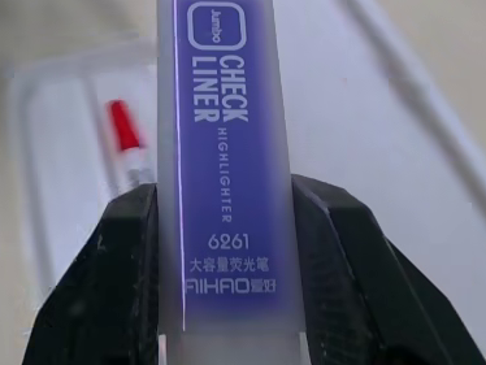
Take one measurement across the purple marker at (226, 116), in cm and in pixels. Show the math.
Real size ≈ 2.4 cm
Opposite edges: (158, 118), (283, 115)
Size in the image = √((283 − 158)² + (118 − 115)²) = 125 px
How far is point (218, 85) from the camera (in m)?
0.096
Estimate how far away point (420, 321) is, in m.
0.061
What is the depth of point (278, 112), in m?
0.098
